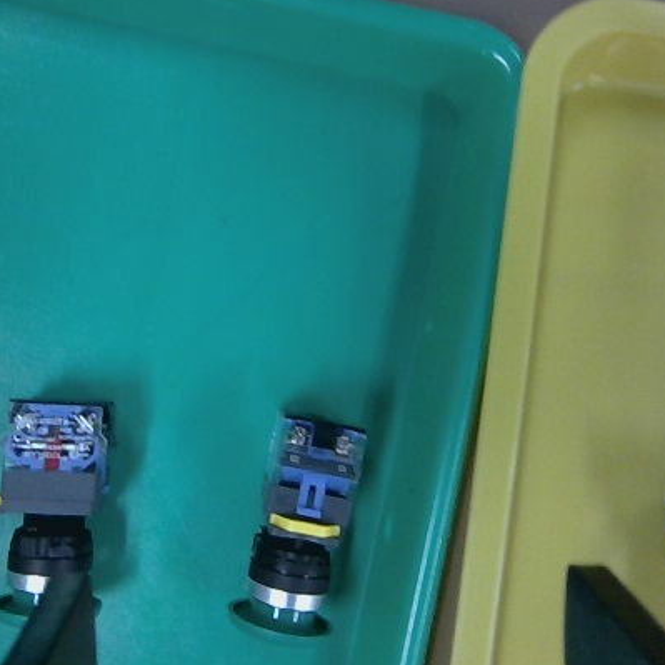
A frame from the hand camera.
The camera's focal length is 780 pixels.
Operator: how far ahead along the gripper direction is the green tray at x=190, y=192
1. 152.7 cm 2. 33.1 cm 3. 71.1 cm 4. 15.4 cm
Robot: 4
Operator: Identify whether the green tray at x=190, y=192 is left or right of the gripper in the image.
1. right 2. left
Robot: 2
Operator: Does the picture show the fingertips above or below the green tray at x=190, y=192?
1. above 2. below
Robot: 2
